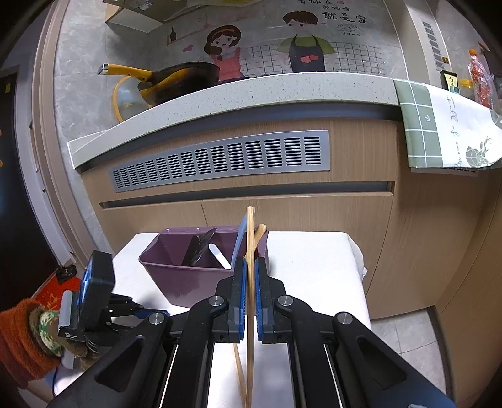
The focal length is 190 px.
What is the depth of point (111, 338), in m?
0.148
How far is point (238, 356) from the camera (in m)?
0.202
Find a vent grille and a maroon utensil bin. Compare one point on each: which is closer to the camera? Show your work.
Vent grille: at (304, 150), depth: about 34.1 cm
Maroon utensil bin: at (185, 285), depth: about 24.8 cm
Depths: 24.8 < 34.1
Closer: maroon utensil bin
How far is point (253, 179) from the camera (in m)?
0.391
